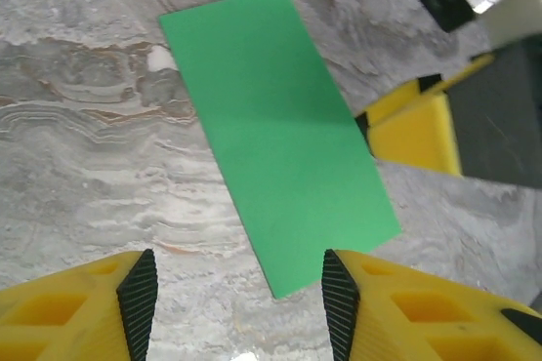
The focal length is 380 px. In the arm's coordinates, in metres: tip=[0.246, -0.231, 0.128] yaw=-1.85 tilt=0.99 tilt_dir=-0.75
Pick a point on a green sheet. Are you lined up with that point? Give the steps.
Green sheet: pixel (300, 173)
Going straight down, the gripper lands at: (104, 279)
Error right in the image ~ 0.110 m
Error up in the image ~ 0.064 m
Image right, in the arm's axes = (cos(yaw), sin(yaw)) = (cos(-1.85), sin(-1.85)) = (-0.276, -0.961)
Image up, in the arm's axes = (-sin(yaw), cos(yaw)) = (0.961, -0.276)
Move = error right * image right + error up * image up = 0.110 * (-0.276, -0.961) + 0.064 * (0.961, -0.276) = (0.031, -0.123) m
New position = tip + move = (0.246, -0.231) + (0.031, -0.123) = (0.277, -0.354) m
Length of the move = sqrt(0.031**2 + (-0.123)**2) = 0.127 m
Lined up (within 0.02 m)? 0.127 >= 0.02, so no
